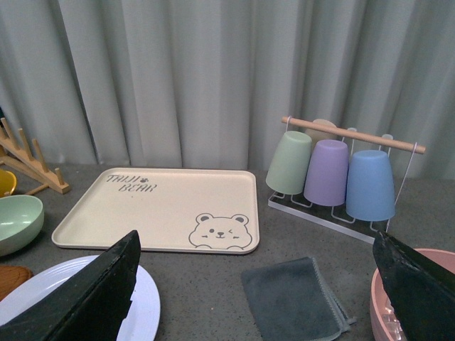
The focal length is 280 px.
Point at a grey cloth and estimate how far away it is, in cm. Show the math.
Location: (294, 305)
Edges: (252, 313), (334, 295)
Size in pixels = √((334 - 252)² + (313 - 295)²) = 84 px
Real size ≈ 12.0 cm
Depth = focal length × real size / size in pixels = 280 × 12.0 / 84 = 40.0 cm
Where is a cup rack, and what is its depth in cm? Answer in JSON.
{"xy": [294, 205], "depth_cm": 59.4}
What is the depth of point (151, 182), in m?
0.685
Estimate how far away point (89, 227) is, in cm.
54.6
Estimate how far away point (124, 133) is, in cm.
73.3
